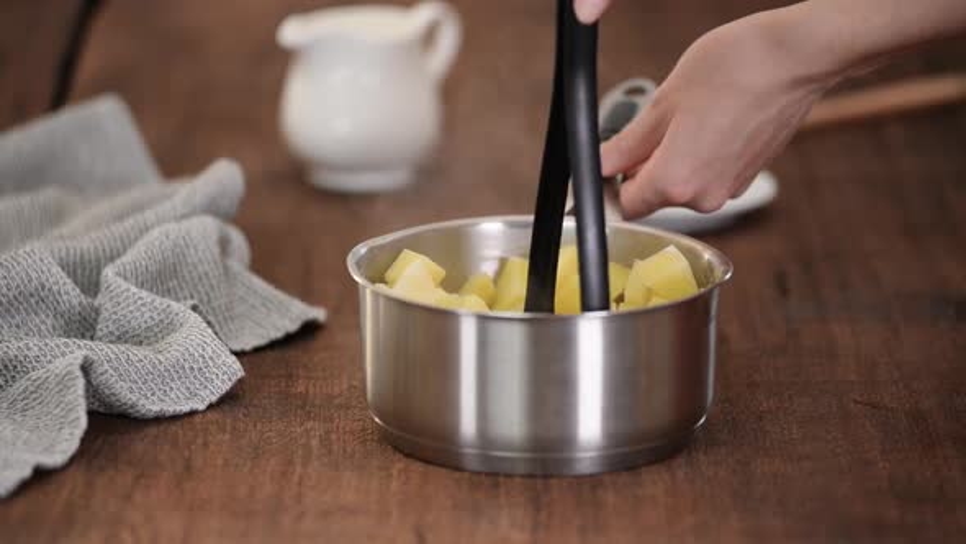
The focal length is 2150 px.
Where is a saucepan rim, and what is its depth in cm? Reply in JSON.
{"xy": [526, 222], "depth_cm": 108.0}
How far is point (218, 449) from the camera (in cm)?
100.8
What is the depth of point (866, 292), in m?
1.254
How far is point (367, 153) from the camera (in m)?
1.496
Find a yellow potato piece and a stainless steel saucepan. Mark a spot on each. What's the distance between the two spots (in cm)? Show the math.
Yellow potato piece: pixel (660, 277), depth ~ 100.8 cm
Stainless steel saucepan: pixel (536, 361), depth ~ 93.3 cm
Gap across the image ~ 7.0 cm
Depth gap = 100.8 - 93.3 = 7.5 cm
Total distance = sqrt(gap across the image**2 + depth gap**2) = sqrt(7.0**2 + 7.5**2) = 10.3 cm
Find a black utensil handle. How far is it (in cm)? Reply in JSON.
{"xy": [586, 159], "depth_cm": 93.7}
